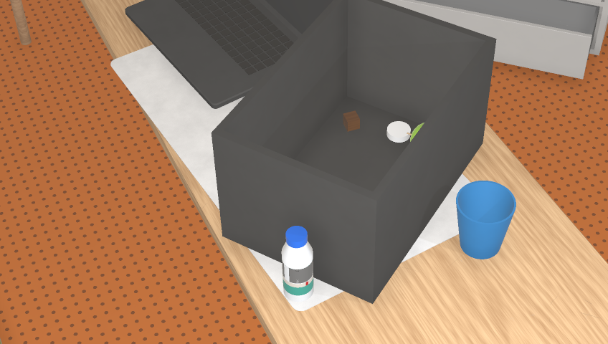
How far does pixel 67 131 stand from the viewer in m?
2.81

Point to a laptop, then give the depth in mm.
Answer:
[224,39], 2053 mm

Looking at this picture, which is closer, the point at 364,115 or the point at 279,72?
the point at 279,72

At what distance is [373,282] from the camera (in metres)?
1.61

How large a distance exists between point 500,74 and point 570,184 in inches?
16.03

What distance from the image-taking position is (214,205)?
179.1cm

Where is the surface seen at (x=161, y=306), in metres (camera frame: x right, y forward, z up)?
(-0.302, 2.426, -0.285)

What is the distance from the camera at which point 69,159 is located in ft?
8.98

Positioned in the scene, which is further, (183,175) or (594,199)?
(594,199)

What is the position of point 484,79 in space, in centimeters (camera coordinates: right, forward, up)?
(27.4, 173.8, 14.1)

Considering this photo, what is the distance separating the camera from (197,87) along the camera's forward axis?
6.448ft

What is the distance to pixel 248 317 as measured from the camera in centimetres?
240.2

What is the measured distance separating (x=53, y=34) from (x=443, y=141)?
5.524 ft

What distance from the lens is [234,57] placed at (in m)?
2.02

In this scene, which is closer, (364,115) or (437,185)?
(437,185)

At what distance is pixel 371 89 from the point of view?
191.3 centimetres

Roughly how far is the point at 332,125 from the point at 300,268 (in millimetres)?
375

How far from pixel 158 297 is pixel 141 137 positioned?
498 mm

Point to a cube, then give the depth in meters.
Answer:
(351, 120), 1.881 meters
